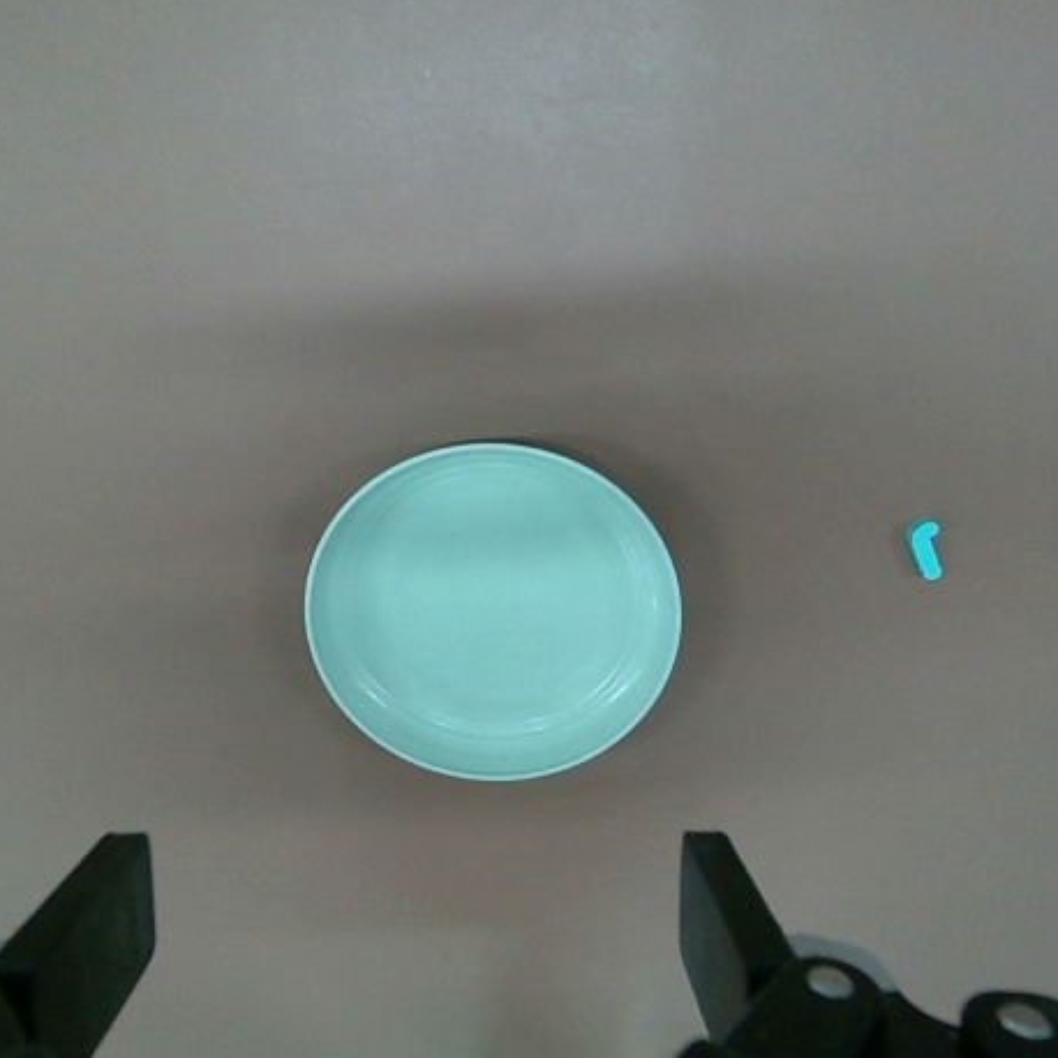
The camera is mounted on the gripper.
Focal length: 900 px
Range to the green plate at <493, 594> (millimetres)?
It's 491 millimetres away.
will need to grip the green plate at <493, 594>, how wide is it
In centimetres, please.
About 19.9 centimetres.
